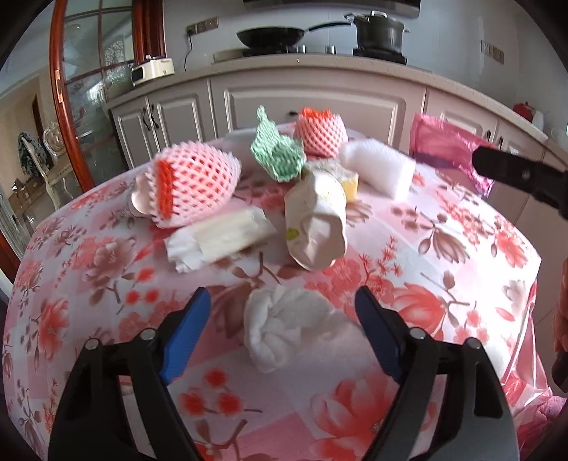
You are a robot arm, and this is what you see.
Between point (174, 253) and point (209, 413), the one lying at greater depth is point (174, 253).
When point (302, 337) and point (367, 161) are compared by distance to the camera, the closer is point (302, 337).
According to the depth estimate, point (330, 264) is seventeen centimetres from the camera.
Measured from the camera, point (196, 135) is eighty-three centimetres away.
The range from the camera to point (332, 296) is sixteen centimetres.
